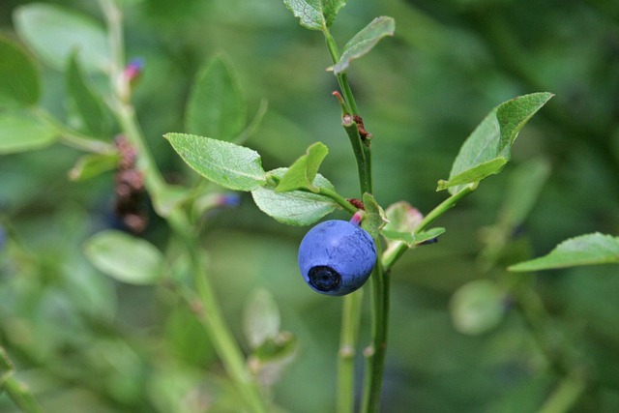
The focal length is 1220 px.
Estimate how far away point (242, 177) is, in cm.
12.1
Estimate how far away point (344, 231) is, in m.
0.120
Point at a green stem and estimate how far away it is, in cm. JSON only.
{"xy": [424, 224], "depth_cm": 12.5}
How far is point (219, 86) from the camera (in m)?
0.159
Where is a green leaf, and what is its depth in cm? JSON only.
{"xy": [492, 141], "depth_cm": 12.7}
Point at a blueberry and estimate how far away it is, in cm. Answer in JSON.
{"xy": [337, 257], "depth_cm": 11.9}
